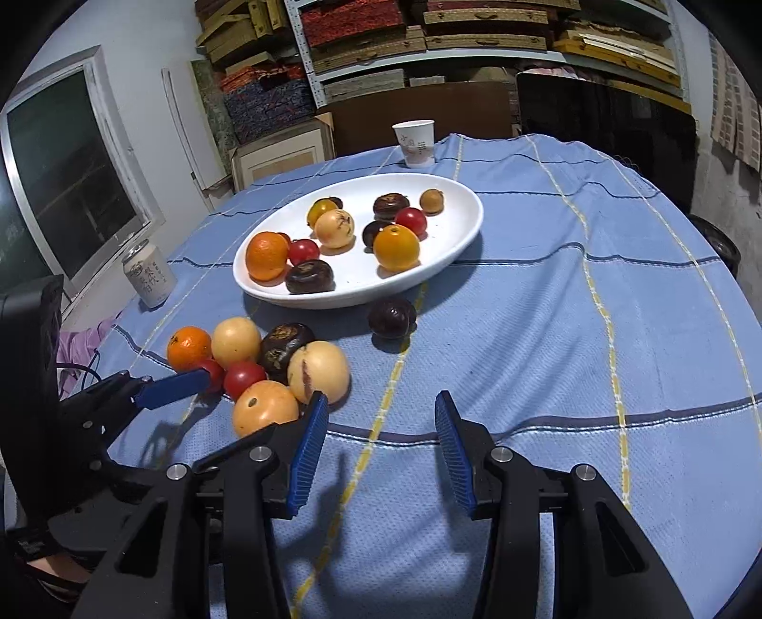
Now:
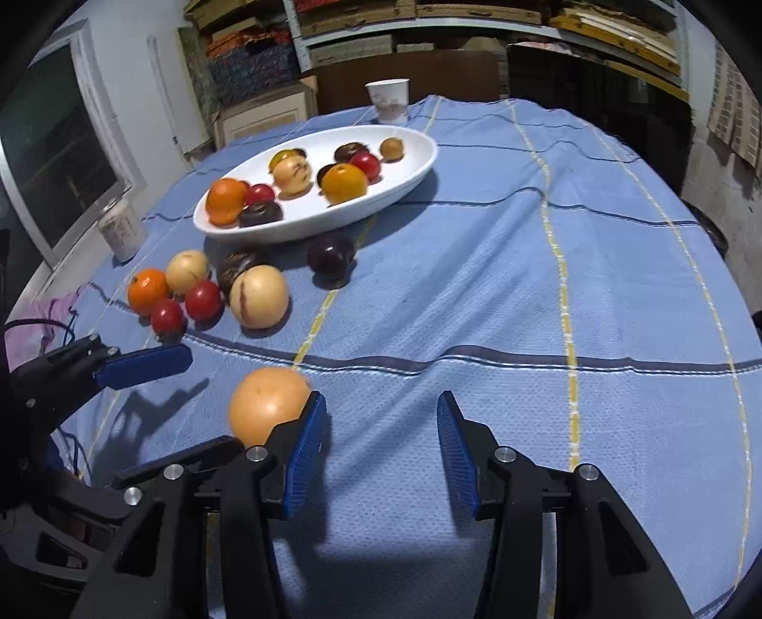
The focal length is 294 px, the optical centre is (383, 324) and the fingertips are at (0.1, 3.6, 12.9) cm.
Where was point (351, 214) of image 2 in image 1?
[409, 281]
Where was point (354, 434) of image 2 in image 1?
[437, 506]
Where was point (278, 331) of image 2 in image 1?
[344, 404]
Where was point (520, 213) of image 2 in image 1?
[567, 272]
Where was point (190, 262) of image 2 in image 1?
[238, 331]
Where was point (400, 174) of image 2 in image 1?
[447, 231]
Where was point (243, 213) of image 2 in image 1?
[289, 273]
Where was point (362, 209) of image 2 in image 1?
[420, 276]
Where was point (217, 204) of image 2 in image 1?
[258, 260]
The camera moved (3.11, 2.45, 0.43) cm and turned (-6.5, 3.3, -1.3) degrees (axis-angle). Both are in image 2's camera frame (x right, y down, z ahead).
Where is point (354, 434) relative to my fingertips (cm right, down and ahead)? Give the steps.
Same point in image 1: (437, 506)
Lens distortion: too large to triangulate
Depth by eye ≈ 12.6 cm
Right of the camera ≈ -1.3 cm
Down from the camera ≈ 4.9 cm
From the fingertips = (right, down, depth) - fingertips = (-1.3, 4.9, 12.6) - (0.1, 3.6, 12.9) = (-1.4, 1.3, -0.3) cm
Between the fingers? maybe
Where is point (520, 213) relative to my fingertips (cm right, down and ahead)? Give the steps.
Same point in image 1: (567, 272)
Lens distortion: too large to triangulate
Depth by eye ≈ 19.8 cm
Right of the camera ≈ 10.7 cm
Down from the camera ≈ -8.6 cm
From the fingertips = (right, down, depth) - fingertips = (10.7, -8.6, 19.8) - (0.1, 3.6, 12.9) = (10.6, -12.2, 6.9) cm
Between the fingers? no
